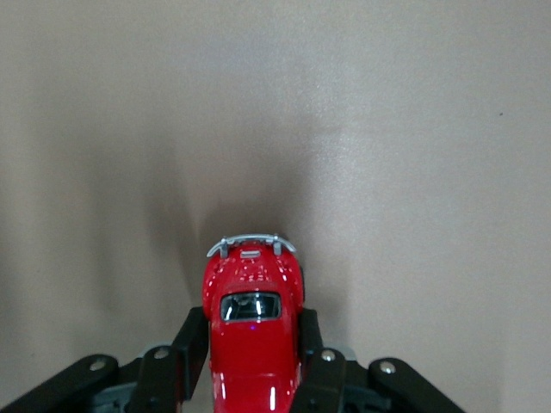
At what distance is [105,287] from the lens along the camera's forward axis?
155 mm

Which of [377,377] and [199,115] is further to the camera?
[199,115]

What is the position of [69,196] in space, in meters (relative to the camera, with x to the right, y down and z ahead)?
(-0.094, -0.005, 0.149)

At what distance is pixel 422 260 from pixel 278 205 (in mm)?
73

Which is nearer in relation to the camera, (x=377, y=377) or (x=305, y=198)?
(x=377, y=377)

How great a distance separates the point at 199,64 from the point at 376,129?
0.082 m

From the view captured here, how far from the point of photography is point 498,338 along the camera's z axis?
0.164 m

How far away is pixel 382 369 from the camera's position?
0.106 metres

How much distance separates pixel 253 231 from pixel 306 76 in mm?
72

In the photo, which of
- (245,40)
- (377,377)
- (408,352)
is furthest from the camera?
(408,352)

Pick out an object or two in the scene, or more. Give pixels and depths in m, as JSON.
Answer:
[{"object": "red beetle toy", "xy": [252, 335], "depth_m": 0.119}]

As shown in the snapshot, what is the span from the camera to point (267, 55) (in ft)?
0.467

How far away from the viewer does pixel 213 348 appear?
0.402 ft

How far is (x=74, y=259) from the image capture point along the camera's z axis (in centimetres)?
15.3

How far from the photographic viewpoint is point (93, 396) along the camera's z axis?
3.88 inches

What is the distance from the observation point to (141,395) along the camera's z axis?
9.0 centimetres

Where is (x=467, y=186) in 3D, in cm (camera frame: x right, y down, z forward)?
(8.7, -1.0, 15.2)

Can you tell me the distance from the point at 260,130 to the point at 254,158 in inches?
0.50
